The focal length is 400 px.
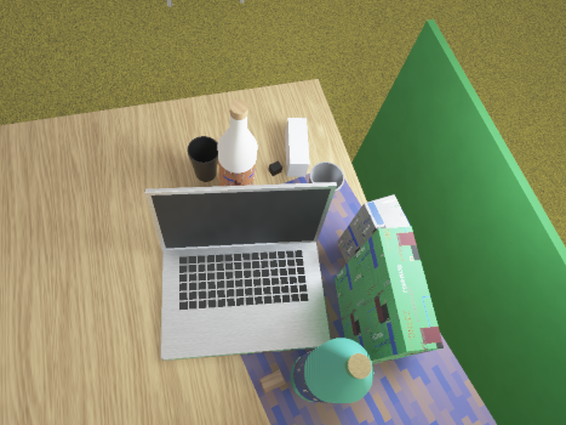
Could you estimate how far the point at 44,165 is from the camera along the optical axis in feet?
2.97

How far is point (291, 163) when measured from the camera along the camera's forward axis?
3.012 ft

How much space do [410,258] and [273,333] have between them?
1.088 ft

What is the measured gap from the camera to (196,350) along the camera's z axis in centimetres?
77.0

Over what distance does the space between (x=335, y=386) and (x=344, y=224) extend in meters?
0.45

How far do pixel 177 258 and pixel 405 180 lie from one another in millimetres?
786

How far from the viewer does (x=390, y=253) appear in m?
0.61

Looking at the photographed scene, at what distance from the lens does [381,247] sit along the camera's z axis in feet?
2.03

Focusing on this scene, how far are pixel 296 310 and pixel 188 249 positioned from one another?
0.854ft

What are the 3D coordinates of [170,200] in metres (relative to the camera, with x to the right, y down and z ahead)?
(-0.198, -0.020, 0.703)

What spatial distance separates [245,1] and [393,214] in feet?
6.15

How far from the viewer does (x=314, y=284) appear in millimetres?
854

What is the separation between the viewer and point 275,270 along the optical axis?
0.85m

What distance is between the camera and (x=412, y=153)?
1226 millimetres

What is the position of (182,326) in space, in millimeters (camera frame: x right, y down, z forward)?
(-198, 224, 785)

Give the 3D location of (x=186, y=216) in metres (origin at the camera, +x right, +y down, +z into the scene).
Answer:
(-0.182, 0.008, 0.749)

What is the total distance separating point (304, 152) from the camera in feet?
3.07

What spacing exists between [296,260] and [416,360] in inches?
12.40
